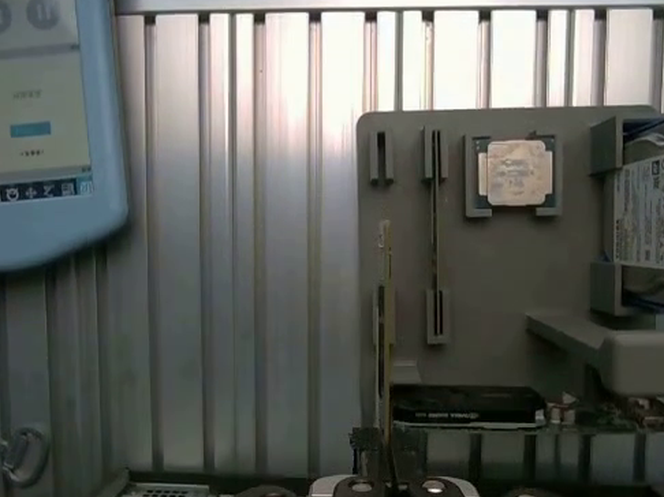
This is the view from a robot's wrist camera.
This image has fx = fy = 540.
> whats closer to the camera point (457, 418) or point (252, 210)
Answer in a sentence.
Point (457, 418) is the nearer one.
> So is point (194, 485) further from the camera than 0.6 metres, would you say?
No
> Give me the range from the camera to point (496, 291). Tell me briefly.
Approximately 0.370 metres.
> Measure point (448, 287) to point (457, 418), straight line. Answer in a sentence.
I get 0.099 metres.
